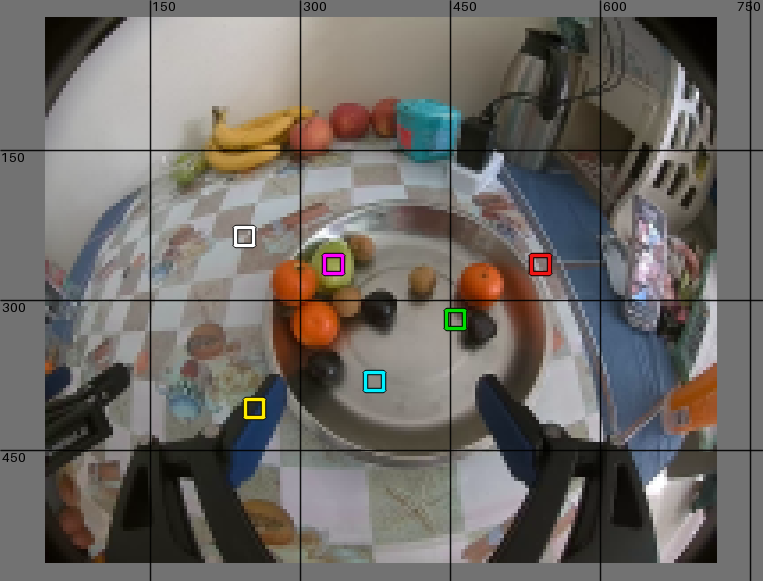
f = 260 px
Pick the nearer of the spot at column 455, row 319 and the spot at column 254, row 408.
Should be the spot at column 254, row 408.
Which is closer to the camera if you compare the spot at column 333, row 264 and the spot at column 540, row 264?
The spot at column 333, row 264 is nearer.
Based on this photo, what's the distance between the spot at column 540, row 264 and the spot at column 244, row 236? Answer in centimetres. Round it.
Straight line: 35 cm.
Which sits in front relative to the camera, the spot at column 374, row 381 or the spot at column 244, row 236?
Should be the spot at column 374, row 381.
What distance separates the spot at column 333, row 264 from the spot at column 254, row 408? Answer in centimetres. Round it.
Approximately 15 cm.
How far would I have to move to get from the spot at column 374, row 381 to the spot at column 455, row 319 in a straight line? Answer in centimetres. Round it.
Straight line: 9 cm.
